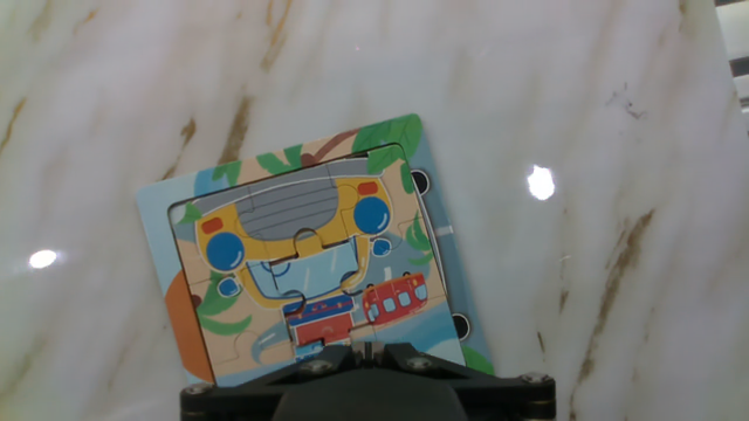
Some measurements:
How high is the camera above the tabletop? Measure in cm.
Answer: approx. 27.0 centimeters
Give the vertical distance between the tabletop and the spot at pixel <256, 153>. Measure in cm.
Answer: approx. 0.0 centimeters
